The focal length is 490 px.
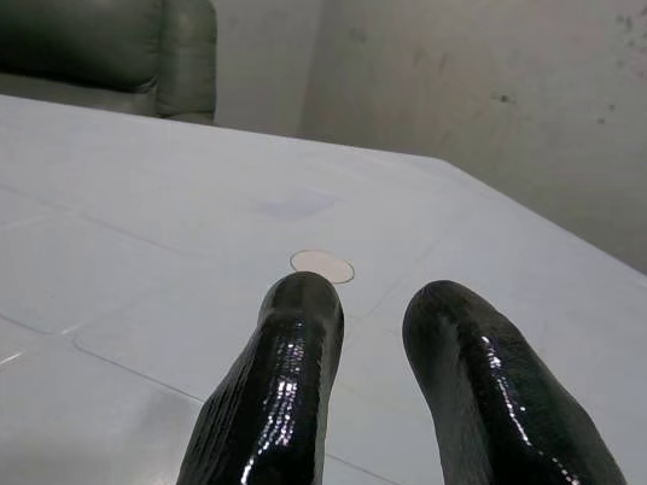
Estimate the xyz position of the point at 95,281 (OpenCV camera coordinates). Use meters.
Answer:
(-0.132, 0.023, 0.287)

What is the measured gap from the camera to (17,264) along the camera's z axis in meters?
0.285

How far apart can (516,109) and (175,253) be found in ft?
2.422

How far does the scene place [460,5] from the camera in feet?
3.209

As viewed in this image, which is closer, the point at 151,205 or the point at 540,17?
the point at 151,205

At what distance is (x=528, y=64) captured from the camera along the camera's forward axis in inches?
33.69

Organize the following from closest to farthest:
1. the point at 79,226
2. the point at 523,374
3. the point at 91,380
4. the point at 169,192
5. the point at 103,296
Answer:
the point at 523,374 → the point at 91,380 → the point at 103,296 → the point at 79,226 → the point at 169,192

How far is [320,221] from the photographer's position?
1.499ft

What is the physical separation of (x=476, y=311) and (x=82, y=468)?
167 mm

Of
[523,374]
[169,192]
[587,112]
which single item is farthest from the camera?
[587,112]

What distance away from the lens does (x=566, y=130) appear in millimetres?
814

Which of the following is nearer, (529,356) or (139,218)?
(529,356)

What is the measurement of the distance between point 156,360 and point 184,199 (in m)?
0.218

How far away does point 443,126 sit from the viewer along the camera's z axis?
1.014 metres

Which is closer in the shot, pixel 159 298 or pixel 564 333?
pixel 159 298

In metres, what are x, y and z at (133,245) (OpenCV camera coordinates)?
(-0.129, 0.002, 0.336)

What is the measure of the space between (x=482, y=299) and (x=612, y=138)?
844 millimetres

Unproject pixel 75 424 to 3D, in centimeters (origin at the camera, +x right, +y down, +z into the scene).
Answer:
(-9.9, 7.3, 19.5)

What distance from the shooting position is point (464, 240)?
1.632 ft

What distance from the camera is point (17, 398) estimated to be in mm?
200

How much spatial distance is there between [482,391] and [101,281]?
26.9cm

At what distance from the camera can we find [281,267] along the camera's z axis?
0.356 meters

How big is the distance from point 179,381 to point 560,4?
2.945ft
